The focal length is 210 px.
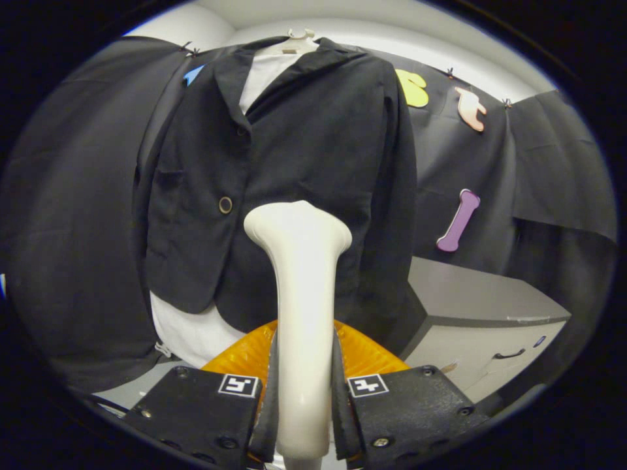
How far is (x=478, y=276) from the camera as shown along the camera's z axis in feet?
1.304

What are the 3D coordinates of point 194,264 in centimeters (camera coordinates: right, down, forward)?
(-17.1, 4.9, 26.6)

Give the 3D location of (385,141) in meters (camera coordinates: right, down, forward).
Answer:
(0.113, -0.169, 0.287)

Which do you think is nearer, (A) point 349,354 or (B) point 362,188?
(A) point 349,354

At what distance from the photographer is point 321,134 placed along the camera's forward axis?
0.254 meters

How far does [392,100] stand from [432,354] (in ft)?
1.519

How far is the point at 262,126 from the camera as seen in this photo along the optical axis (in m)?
0.253

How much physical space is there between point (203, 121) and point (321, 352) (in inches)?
14.68

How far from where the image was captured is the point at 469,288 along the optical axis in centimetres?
30.3

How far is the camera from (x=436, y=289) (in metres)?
0.288

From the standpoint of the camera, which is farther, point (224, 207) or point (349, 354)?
point (224, 207)

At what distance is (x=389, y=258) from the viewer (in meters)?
0.300

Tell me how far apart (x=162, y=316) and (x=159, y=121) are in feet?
3.012

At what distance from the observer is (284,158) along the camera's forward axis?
255 millimetres

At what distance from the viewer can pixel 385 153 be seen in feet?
0.958

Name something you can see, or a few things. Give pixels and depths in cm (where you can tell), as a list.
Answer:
- white shirt (191, 333): 28.1 cm
- hanger (302, 42)
- black blazer (283, 169): 25.5 cm

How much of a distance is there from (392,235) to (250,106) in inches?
12.35

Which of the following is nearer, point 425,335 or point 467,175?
point 425,335
